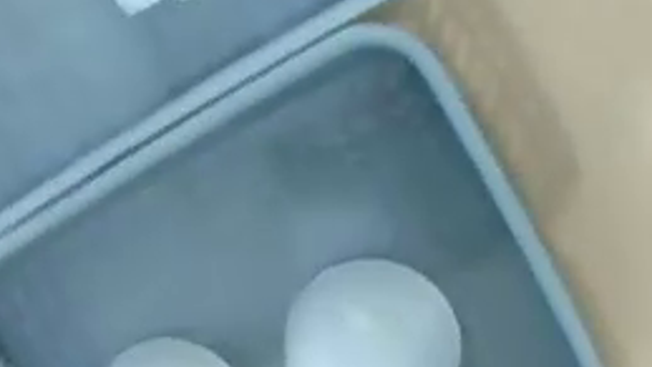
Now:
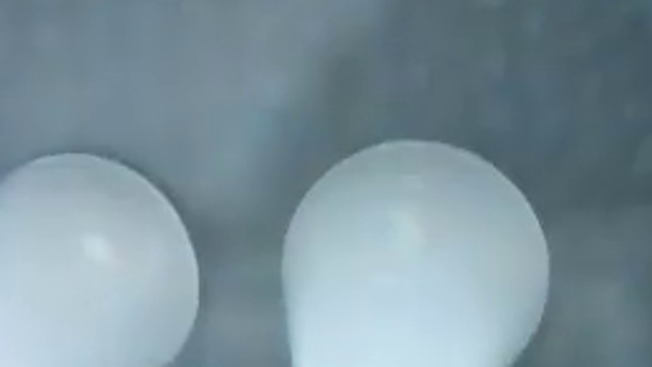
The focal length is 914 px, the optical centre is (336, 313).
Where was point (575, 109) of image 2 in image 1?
[429, 205]
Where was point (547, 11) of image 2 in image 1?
[386, 152]
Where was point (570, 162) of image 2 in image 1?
[440, 238]
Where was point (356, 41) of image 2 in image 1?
[281, 215]
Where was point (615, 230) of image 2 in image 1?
[488, 269]
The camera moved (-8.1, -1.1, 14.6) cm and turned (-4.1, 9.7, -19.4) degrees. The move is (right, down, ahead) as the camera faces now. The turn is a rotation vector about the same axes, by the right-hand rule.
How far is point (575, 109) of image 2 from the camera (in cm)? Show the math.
In image 1: (429, 205)
Lens distortion: too large to triangulate
Depth ≈ 27.1 cm
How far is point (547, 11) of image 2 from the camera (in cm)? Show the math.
In image 1: (386, 152)
Lens distortion: too large to triangulate
Depth ≈ 26.2 cm
